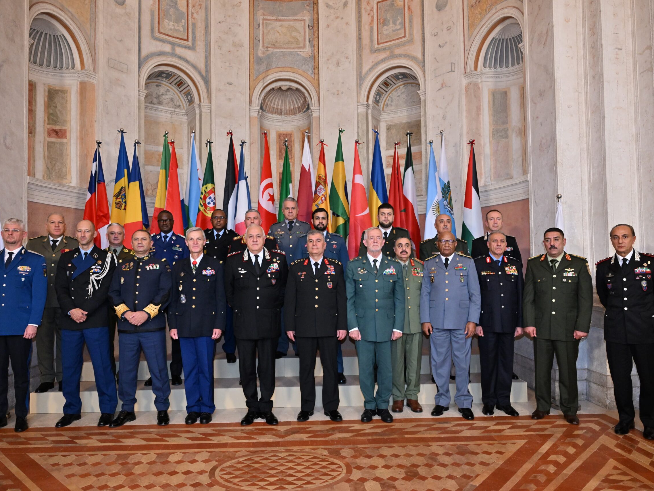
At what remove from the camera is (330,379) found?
4662 mm

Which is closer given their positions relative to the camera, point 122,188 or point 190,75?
point 122,188

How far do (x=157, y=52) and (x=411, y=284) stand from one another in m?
6.26

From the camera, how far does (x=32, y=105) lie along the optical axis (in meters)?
7.69

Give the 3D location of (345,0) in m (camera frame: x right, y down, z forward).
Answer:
(0.31, -4.20, 9.45)

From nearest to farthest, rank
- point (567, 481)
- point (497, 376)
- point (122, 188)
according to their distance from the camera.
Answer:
point (567, 481) → point (497, 376) → point (122, 188)

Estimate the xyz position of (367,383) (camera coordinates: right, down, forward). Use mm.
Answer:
(350, 1181, 4720)

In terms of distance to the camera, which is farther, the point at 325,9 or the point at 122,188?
the point at 325,9

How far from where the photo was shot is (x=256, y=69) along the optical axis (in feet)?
31.1

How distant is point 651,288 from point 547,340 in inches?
35.2

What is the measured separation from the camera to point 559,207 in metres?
5.64

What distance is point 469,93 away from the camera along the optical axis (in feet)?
27.4

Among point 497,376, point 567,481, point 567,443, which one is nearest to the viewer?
point 567,481

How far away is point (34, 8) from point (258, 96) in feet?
11.7

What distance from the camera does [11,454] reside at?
384 centimetres

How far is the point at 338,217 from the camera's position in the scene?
728 centimetres

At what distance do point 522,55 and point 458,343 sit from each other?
16.1 ft

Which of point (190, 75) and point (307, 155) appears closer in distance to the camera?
point (307, 155)

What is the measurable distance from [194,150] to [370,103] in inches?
129

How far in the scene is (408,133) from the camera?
763 cm

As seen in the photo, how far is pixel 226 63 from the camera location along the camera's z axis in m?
9.28

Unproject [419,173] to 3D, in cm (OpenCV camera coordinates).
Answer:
(158, -123, 944)

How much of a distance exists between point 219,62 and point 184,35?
2.30ft
